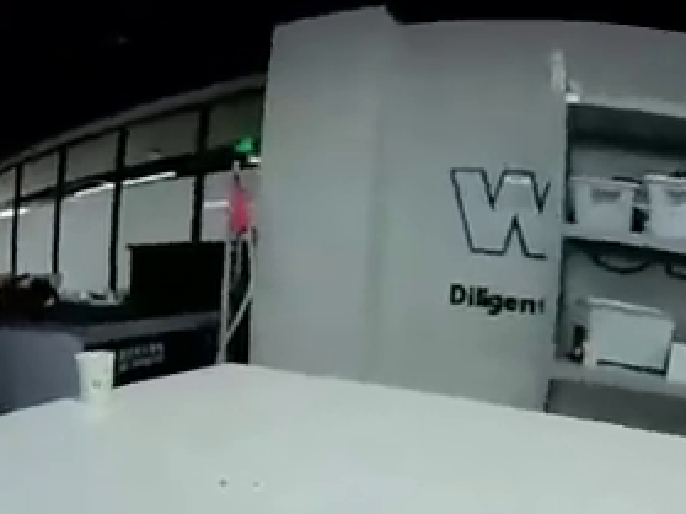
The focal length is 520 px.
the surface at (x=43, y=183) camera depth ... 5.20 m.
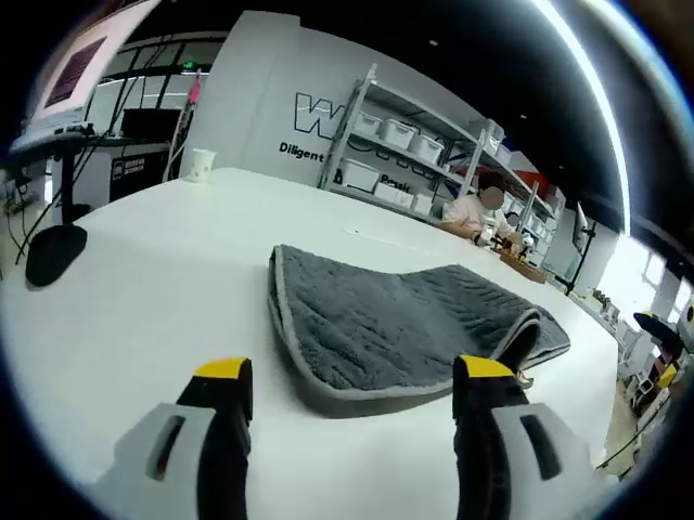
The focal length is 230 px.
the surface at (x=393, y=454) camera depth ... 0.10 m.
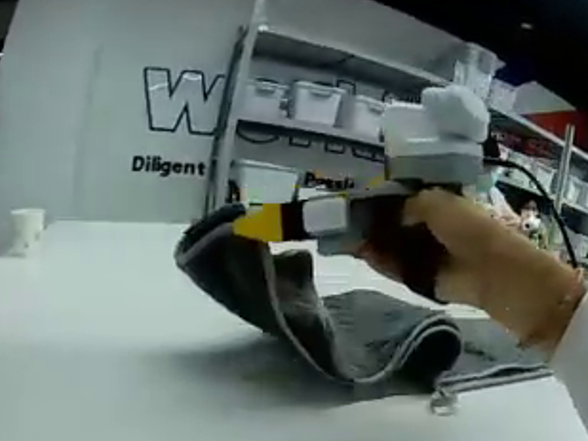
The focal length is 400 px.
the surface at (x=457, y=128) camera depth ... 0.25 m.
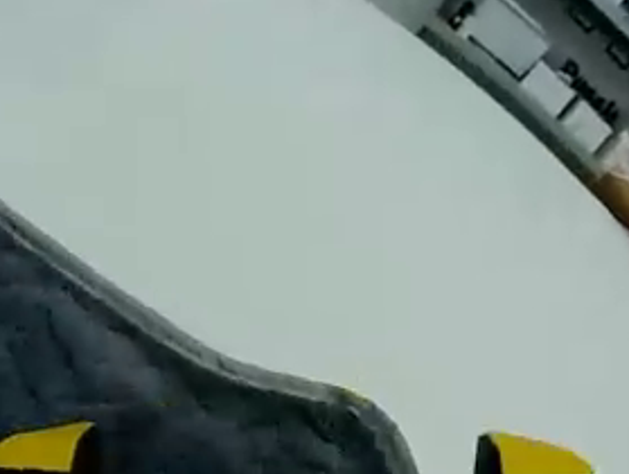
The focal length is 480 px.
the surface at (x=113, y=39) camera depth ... 0.29 m.
